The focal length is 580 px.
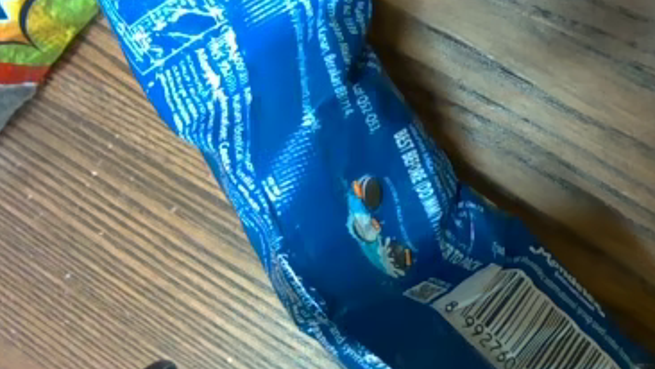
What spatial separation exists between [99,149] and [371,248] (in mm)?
104

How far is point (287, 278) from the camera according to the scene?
0.101 metres

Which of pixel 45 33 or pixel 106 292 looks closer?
pixel 45 33

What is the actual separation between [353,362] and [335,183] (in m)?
0.031

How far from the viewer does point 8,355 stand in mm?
215

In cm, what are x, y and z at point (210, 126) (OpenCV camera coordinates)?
(-2.0, -1.0, 10.7)

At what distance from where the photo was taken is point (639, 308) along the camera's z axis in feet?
0.390

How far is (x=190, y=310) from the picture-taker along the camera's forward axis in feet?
0.572

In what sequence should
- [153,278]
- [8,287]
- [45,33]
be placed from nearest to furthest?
[45,33] → [153,278] → [8,287]

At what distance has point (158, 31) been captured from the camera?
11.0 centimetres

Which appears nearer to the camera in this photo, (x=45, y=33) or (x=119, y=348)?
(x=45, y=33)

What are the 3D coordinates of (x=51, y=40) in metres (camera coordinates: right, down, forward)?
(-0.071, -0.037, 0.159)

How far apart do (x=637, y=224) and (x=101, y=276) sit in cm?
15.3

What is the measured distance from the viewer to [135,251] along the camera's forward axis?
178mm

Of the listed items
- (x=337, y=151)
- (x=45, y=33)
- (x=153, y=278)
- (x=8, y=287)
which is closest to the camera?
(x=337, y=151)

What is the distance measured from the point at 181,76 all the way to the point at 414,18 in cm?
5.1

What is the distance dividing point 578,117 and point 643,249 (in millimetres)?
31

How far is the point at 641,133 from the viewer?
0.111 meters

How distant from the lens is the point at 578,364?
0.321 ft

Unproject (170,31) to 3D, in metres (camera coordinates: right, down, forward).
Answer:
(-0.028, -0.028, 0.109)

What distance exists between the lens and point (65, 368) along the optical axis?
20.4 centimetres

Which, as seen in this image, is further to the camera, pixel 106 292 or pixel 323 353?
pixel 106 292

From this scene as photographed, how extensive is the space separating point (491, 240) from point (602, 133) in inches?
1.34
